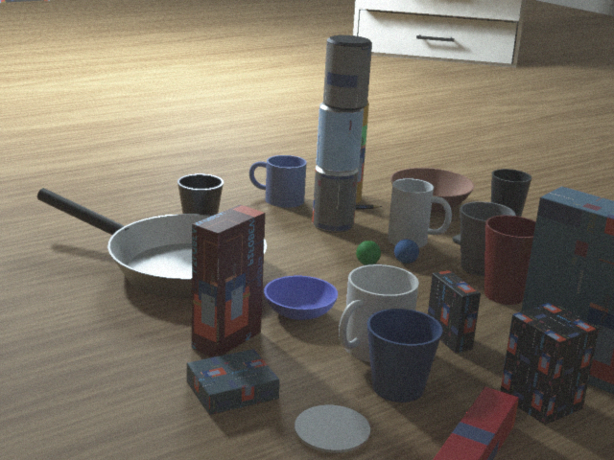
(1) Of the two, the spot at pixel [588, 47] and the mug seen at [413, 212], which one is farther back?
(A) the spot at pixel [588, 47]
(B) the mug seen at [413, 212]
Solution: (A)
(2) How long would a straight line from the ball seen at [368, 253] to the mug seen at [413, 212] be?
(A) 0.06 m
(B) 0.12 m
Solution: (B)
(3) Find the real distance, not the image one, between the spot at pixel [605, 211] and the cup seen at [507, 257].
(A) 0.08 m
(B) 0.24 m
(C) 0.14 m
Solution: (B)
